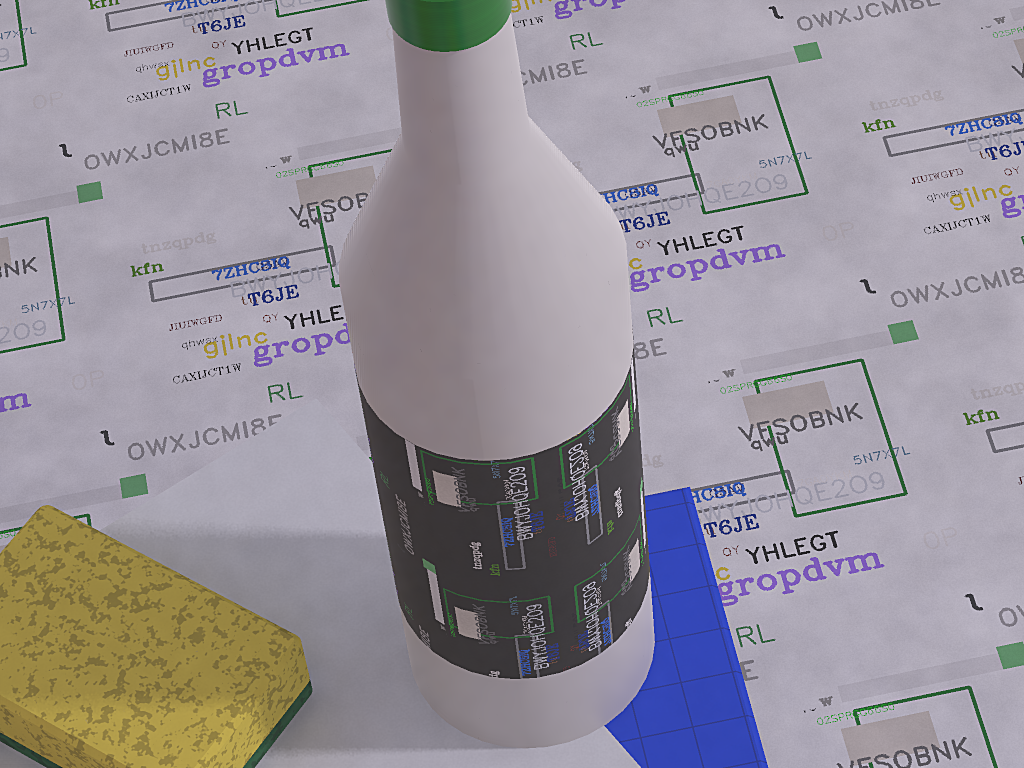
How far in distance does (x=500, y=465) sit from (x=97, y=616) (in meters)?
0.18

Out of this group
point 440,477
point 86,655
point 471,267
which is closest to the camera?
point 471,267

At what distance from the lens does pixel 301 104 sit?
2016 millimetres

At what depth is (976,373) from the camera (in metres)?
1.85

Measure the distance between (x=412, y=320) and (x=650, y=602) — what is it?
0.597ft

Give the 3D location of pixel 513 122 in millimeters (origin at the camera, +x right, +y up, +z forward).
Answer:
(0, 64, 793)

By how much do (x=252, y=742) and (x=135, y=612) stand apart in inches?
2.11

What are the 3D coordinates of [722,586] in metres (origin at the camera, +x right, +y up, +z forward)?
(0.116, -0.111, 1.781)

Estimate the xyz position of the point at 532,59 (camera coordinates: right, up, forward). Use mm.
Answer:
(13, 203, 2024)

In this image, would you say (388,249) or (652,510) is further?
(652,510)

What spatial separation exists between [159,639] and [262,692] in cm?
3.7

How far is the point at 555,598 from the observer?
0.91 metres

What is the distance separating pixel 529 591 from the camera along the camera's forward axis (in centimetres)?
90.8

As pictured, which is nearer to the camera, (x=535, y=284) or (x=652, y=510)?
(x=535, y=284)

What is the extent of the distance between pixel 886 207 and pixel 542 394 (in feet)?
3.67

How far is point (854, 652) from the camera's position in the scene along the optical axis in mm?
1749

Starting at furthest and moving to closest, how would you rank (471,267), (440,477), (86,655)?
1. (86,655)
2. (440,477)
3. (471,267)

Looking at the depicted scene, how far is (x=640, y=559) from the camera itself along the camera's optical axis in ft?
3.08

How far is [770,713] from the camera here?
1.73 meters

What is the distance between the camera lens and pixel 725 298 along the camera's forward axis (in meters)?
1.90

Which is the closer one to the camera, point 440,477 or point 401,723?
point 440,477

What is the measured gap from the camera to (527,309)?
82.0cm

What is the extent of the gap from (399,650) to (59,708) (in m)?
0.11
